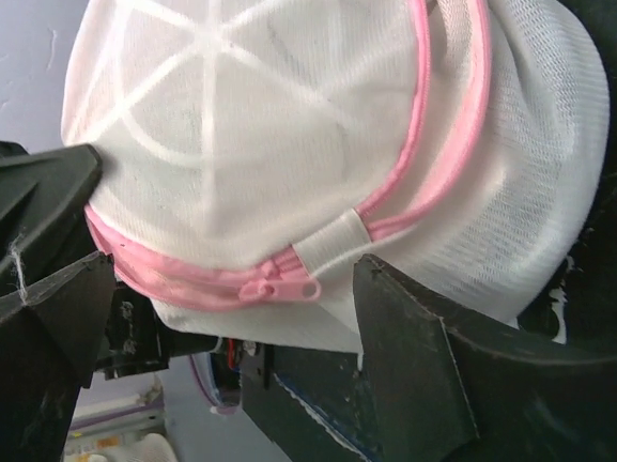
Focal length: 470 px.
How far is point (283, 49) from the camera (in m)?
0.154
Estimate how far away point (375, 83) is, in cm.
14.7
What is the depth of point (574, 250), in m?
0.169
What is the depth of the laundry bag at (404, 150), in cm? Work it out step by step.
Physical size ≈ 17.2 cm
Edge pixels: (99, 150), (603, 150)
Size in the image = 603 − 99 = 504 px
Distance = focal length × physical size / size in the image = 470 × 17.2 / 504 = 16.0 cm
